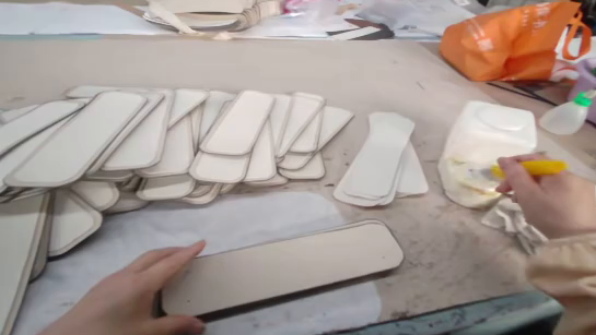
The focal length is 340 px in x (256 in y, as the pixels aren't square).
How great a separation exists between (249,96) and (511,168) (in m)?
0.458

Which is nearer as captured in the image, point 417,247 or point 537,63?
point 417,247

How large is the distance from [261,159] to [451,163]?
28.2 cm

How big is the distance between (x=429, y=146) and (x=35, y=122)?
0.601 metres

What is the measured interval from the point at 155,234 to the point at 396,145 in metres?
0.380

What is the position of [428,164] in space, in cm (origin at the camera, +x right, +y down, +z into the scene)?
(22.2, -0.9, 56.1)

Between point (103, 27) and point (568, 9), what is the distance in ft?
3.833

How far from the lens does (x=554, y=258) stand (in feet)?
0.985

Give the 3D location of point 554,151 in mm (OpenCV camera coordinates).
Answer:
(482, -40, 602)

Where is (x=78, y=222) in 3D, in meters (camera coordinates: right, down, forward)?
(-0.241, 0.077, 0.407)

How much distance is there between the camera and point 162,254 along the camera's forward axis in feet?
1.160

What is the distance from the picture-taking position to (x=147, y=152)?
1.478 feet

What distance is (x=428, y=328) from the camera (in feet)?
1.196

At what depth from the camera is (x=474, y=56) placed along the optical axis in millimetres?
764

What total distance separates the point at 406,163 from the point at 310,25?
79.1cm

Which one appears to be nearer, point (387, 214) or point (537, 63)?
point (387, 214)

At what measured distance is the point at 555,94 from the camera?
77.8 cm

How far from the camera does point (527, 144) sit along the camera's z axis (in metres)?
0.441

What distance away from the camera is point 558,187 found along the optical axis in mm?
315

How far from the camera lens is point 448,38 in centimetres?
87.8
